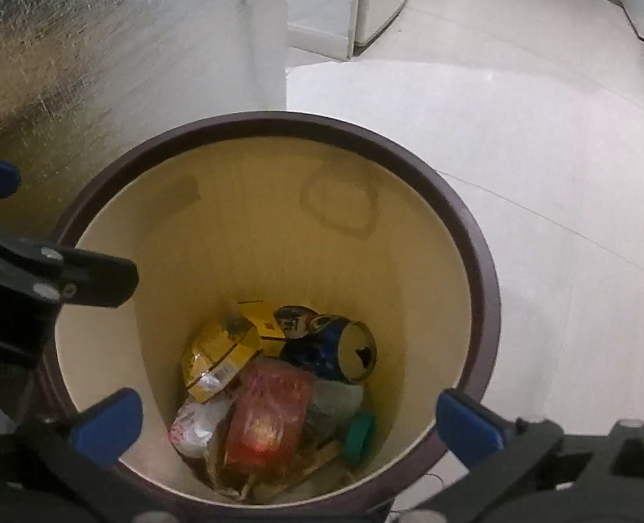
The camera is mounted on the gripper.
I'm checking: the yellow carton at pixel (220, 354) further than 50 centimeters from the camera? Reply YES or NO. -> NO
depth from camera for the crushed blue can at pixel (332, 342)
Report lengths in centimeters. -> About 38.7 centimeters
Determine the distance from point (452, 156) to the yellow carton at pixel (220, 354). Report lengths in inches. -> About 32.1 inches
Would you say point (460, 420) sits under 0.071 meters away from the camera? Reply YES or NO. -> NO
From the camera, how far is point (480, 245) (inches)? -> About 9.5 inches
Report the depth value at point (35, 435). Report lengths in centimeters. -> About 7.3 centimeters
